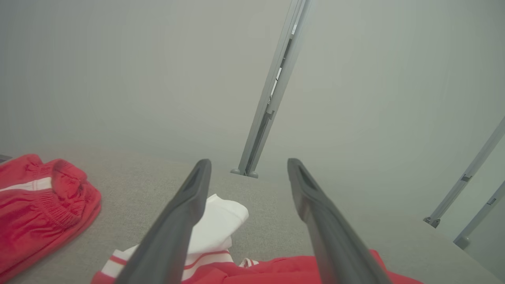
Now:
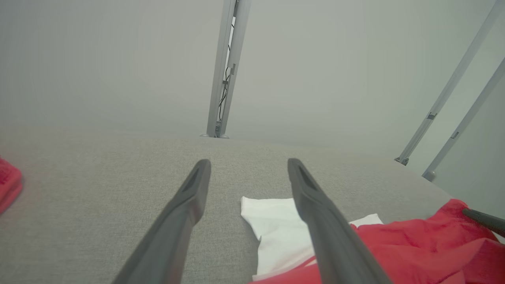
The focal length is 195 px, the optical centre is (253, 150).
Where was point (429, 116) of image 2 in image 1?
[463, 178]
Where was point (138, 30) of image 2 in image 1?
[197, 77]
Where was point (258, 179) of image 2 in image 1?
[292, 229]
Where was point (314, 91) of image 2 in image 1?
[344, 142]
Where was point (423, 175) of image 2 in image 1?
[455, 241]
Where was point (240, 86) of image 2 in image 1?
[275, 131]
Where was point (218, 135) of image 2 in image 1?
[247, 172]
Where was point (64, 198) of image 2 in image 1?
[132, 224]
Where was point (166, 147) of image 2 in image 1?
[210, 185]
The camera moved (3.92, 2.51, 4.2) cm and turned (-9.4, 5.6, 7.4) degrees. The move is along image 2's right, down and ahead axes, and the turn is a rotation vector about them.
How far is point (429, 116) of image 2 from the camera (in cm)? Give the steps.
Match in image 1: (463, 178)
Lens distortion: too large to triangulate
Depth ≈ 94.2 cm
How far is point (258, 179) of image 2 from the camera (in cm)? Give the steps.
Match in image 1: (292, 229)
Lens distortion: small
Corrected for the turn = (292, 229) rotated by (9.4, -5.6, -7.4) degrees = (278, 189)
Shift in x = 278 − 258 = 20 px
Pixels from centre = 278 − 253 = 25 px
Depth = (focal length × move right − pixels from centre × move ahead) ÷ shift = (195 × 3.92 − 25 × 4.2) ÷ 20 = (764.4 − 105) ÷ 20 = 659.4 ÷ 20 = 33.0 cm
